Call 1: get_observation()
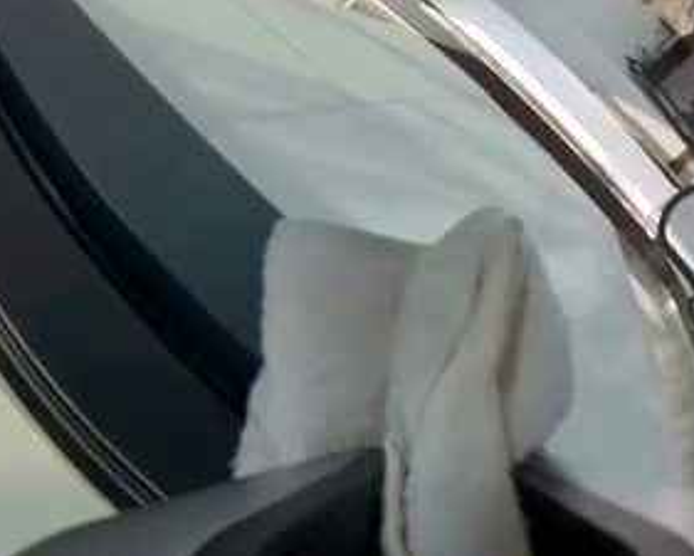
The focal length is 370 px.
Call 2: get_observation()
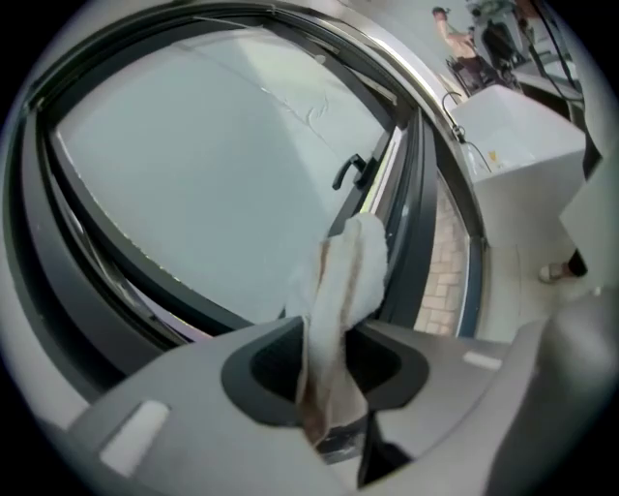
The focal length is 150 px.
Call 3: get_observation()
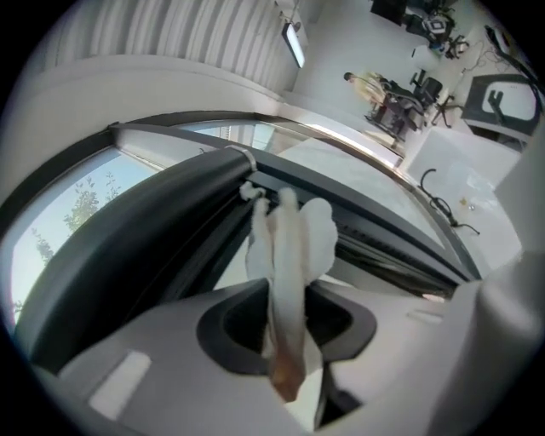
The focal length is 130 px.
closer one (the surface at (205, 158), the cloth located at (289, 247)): The cloth located at (289, 247).
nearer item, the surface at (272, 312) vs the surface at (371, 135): The surface at (272, 312).
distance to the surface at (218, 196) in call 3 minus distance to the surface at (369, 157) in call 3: -117.9 centimetres.
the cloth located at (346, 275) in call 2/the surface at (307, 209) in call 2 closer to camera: The cloth located at (346, 275) in call 2.
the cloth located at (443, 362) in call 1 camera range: 9.4 centimetres.
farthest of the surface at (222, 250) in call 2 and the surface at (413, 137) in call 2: The surface at (413, 137) in call 2.
